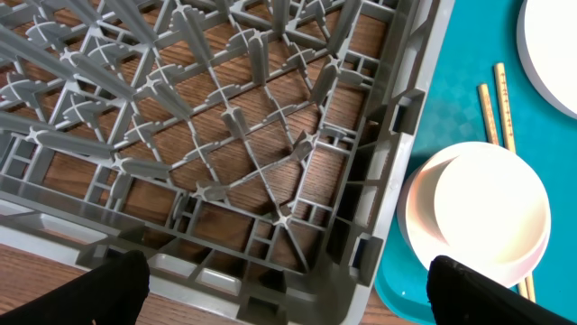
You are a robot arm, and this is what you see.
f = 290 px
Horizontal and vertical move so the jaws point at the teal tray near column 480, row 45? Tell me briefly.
Correction is 7.6 inches to the right and 2.0 inches up.

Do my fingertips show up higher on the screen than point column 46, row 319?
Yes.

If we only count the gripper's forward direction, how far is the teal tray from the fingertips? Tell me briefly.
The teal tray: 9.6 inches.

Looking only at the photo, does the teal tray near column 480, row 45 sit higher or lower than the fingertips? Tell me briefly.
The teal tray near column 480, row 45 is higher in the photo.

